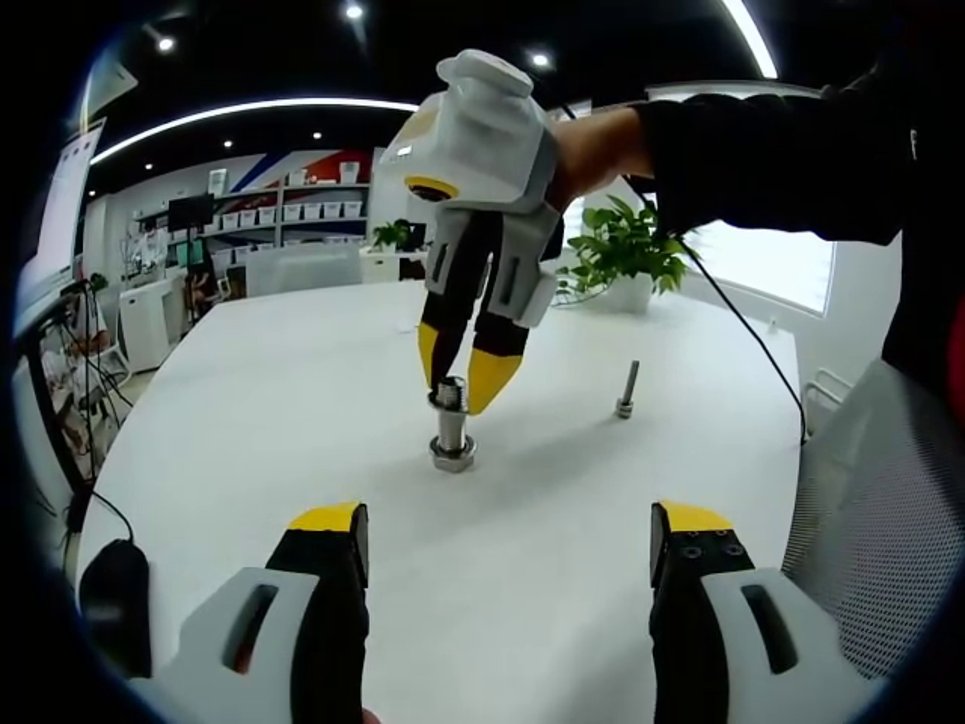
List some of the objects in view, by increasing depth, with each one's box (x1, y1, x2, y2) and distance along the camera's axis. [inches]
green potted plant: [558, 196, 686, 314]; 32.4 in
green potted plant: [372, 219, 412, 250]; 122.8 in
white storage bin: [283, 204, 302, 222]; 149.1 in
white storage bin: [339, 161, 360, 184]; 161.3 in

